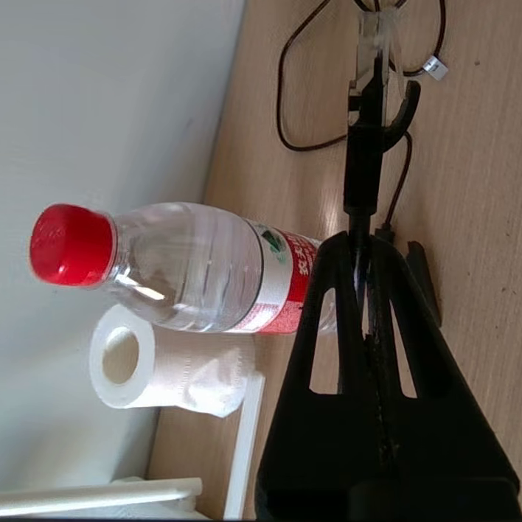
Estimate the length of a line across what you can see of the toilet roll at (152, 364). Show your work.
Actual size ≈ 12.3 cm
Endpoints: (90, 350), (245, 387)
Size in pixels = √((245 − 90)² + (387 − 350)²) = 159 px
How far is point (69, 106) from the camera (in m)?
0.371
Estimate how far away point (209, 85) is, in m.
0.470
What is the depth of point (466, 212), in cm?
32.4
